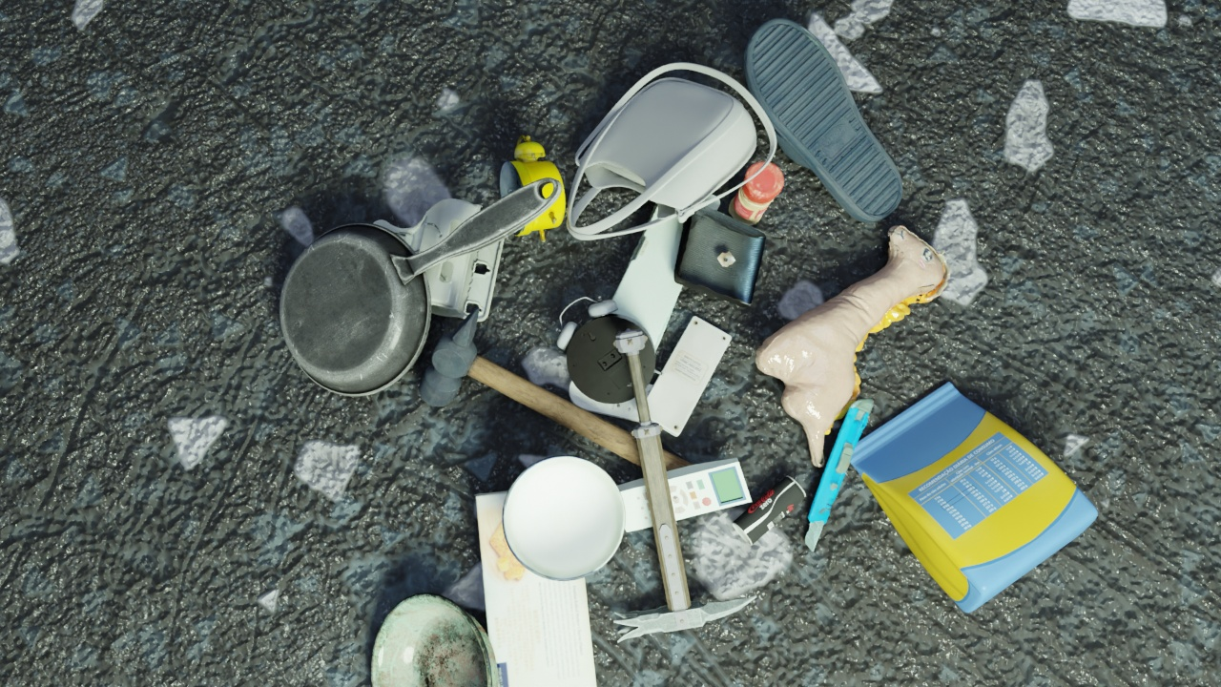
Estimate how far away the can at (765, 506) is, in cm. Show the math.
Edge pixels: (740, 534), (800, 487)
Actual span parallel to the image plane ≈ 8.3 cm
Span in the image = √((800 − 740)² + (534 − 487)²) = 76 px
Focal length ≈ 880 px
Distance = focal length × actual span / span in the image = 880 × 8.3 / 76 = 96.1 cm
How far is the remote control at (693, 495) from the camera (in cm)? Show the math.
Edge pixels: (623, 508), (744, 478)
Actual span parallel to the image plane ≈ 13.2 cm
Span in the image = √((744 − 623)² + (508 − 478)²) = 125 px
Distance = focal length × actual span / span in the image = 880 × 13.2 / 125 = 92.9 cm
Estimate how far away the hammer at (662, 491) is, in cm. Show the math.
Edge pixels: (618, 333), (731, 614)
Actual span parallel to the image plane ≈ 30.8 cm
Span in the image = √((731 − 618)² + (614 − 333)²) = 303 px
Distance = focal length × actual span / span in the image = 880 × 30.8 / 303 = 89.5 cm
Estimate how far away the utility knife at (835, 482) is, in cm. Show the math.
Edge pixels: (864, 398), (805, 544)
Actual span parallel to the image plane ≈ 17.1 cm
Span in the image = √((864 − 805)² + (544 − 398)²) = 157 px
Distance = focal length × actual span / span in the image = 880 × 17.1 / 157 = 95.8 cm
